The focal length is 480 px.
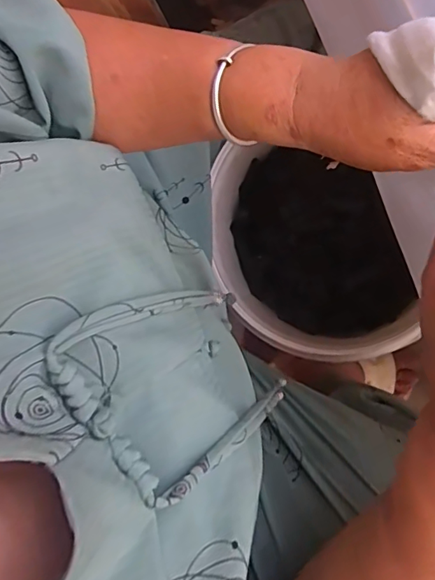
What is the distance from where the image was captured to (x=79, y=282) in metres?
0.24

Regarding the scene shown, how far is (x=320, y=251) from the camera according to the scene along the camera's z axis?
56.6 cm

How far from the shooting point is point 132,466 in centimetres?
23.3

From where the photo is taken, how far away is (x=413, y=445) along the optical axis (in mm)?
249

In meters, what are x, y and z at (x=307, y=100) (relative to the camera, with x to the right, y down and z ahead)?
(0.044, -0.095, 0.218)

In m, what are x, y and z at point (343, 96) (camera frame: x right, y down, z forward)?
(0.058, -0.091, 0.201)

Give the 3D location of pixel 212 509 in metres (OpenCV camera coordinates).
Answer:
(0.005, 0.089, 0.259)

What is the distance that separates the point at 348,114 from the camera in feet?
0.66

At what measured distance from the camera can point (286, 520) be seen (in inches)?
14.87

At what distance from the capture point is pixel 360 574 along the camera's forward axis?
0.918 feet

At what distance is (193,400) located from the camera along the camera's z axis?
0.27m

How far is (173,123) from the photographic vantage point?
27.1 cm

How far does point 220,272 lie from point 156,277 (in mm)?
239
